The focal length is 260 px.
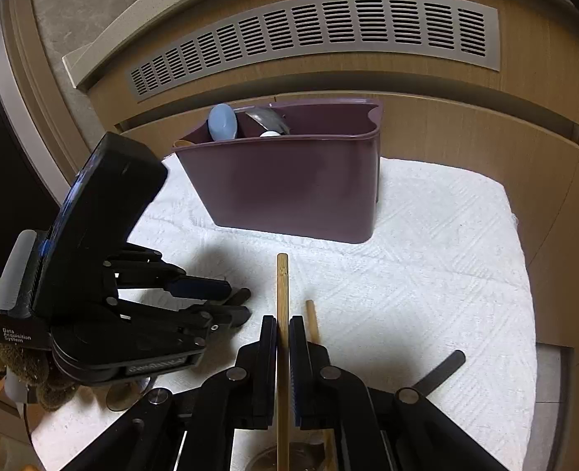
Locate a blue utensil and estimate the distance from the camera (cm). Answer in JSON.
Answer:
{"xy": [222, 120], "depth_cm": 24.2}

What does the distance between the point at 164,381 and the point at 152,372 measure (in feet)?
0.307

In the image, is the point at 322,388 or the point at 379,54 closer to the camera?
the point at 322,388

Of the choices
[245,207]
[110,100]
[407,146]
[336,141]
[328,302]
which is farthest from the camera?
[110,100]

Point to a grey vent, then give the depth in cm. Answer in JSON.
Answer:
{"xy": [317, 37], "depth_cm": 23.6}

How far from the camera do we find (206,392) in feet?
0.212

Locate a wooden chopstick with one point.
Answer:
(283, 290)

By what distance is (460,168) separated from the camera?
0.276m

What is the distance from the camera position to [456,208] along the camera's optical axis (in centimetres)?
23.1

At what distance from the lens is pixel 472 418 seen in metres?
0.102

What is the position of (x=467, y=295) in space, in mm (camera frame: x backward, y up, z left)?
(-166, -45, -144)

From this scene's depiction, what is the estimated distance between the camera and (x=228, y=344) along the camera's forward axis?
182 mm

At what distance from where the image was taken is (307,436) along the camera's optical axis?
0.124 m

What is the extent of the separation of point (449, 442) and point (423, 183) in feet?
0.916

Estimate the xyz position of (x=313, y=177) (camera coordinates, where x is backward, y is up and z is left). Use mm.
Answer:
(-192, 44, -18)

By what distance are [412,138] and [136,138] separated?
566 mm

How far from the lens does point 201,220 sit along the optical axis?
0.990 feet

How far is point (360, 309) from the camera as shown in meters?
0.182

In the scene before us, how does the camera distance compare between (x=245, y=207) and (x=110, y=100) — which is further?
(x=110, y=100)

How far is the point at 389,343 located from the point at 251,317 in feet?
0.355
